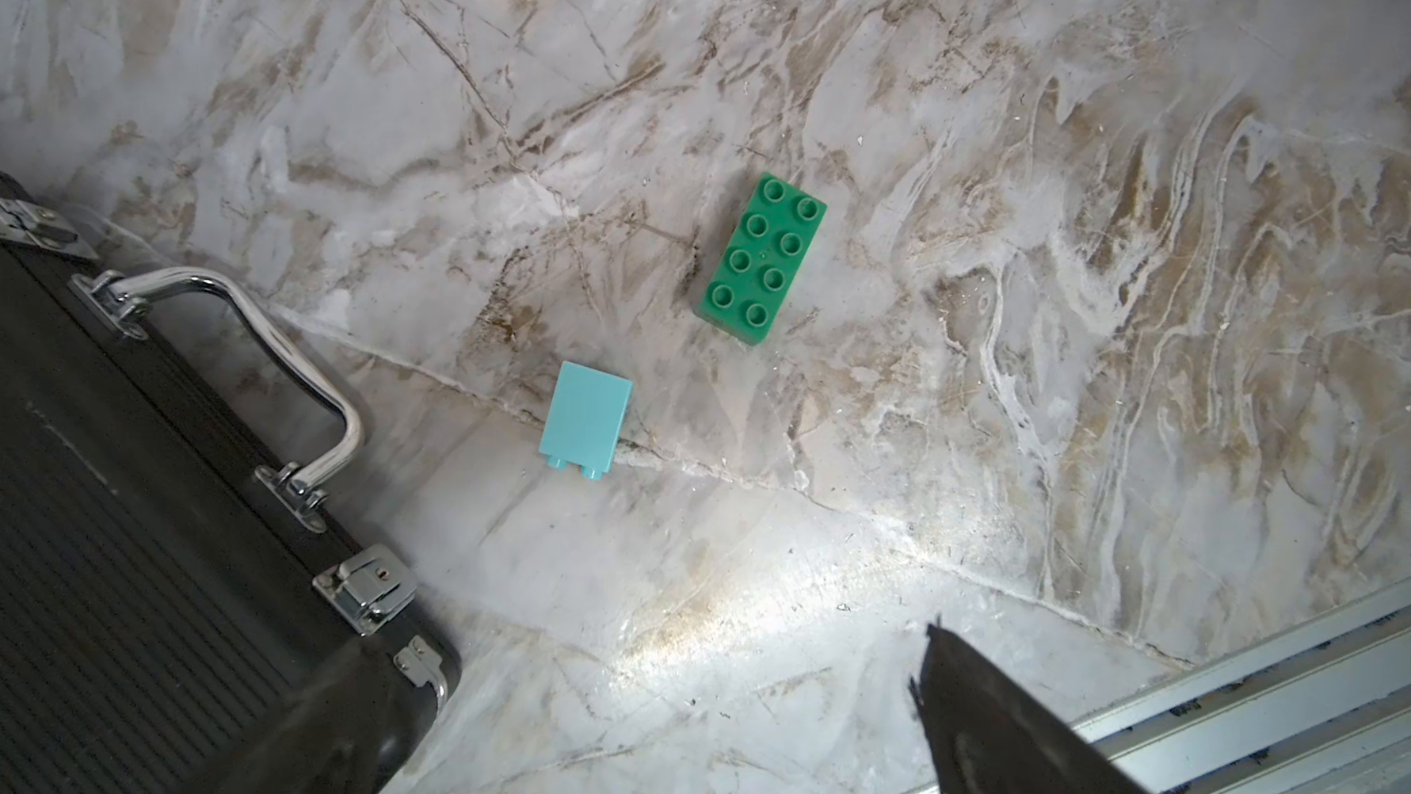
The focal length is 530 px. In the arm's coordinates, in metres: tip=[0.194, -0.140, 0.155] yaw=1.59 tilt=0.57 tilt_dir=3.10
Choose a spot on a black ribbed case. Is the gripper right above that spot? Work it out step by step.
Black ribbed case: at (66, 522)
Where the gripper would land: (640, 511)
Gap right in the picture ≈ -0.190 m
Gap up in the picture ≈ 0.009 m (measured parallel to the ground, though from here the point appears below the landing spot)
Picture right, in the arm's axes = (cos(yaw), sin(yaw)) = (cos(1.59), sin(1.59)) = (-0.019, 1.000)
Picture up, in the arm's axes = (-sin(yaw), cos(yaw)) = (-1.000, -0.019)
Move = gap right × picture right + gap up × picture up = -0.190 × (-0.019, 1.000) + 0.009 × (-1.000, -0.019) = (-0.005, -0.190) m
New position = tip + move = (0.194, -0.140) + (-0.005, -0.190) = (0.189, -0.330) m
Length of the move = √((-0.005)² + (-0.190)²) = 0.190 m
Lined up (within 0.02 m)? 0.190 ≥ 0.02, so no
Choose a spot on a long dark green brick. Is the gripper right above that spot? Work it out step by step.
Long dark green brick: at (763, 257)
Where the gripper would land: (640, 511)
Gap right in the picture ≈ 0.053 m
Gap up in the picture ≈ 0.104 m
Picture right, in the arm's axes = (cos(yaw), sin(yaw)) = (cos(1.59), sin(1.59)) = (-0.019, 1.000)
Picture up, in the arm's axes = (-sin(yaw), cos(yaw)) = (-1.000, -0.019)
Move = gap right × picture right + gap up × picture up = 0.053 × (-0.019, 1.000) + 0.104 × (-1.000, -0.019) = (-0.105, 0.051) m
New position = tip + move = (0.194, -0.140) + (-0.105, 0.051) = (0.089, -0.089) m
Length of the move = √((-0.105)² + 0.051²) = 0.117 m
Lined up (within 0.02 m)? 0.117 ≥ 0.02, so no
